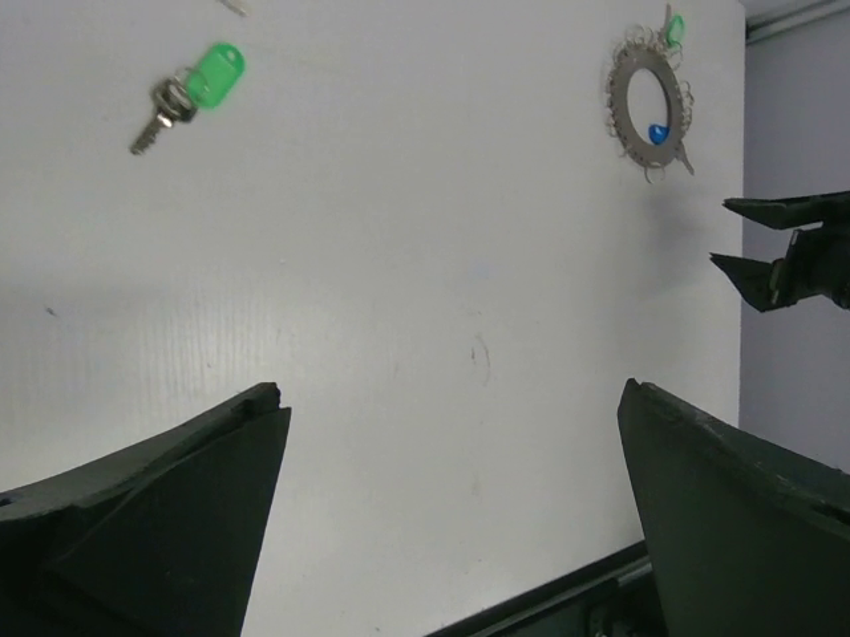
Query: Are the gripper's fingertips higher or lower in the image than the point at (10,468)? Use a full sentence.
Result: In the image, the gripper's fingertips appear higher than the point at (10,468).
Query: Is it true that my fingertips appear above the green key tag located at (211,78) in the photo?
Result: No.
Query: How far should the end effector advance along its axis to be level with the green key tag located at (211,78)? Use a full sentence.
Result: The forward distance from the fingertips along the gripper's pointing direction to the green key tag located at (211,78) is 264mm.
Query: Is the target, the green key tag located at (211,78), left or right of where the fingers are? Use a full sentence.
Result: Relative to the gripper, the green key tag located at (211,78) is on the left.
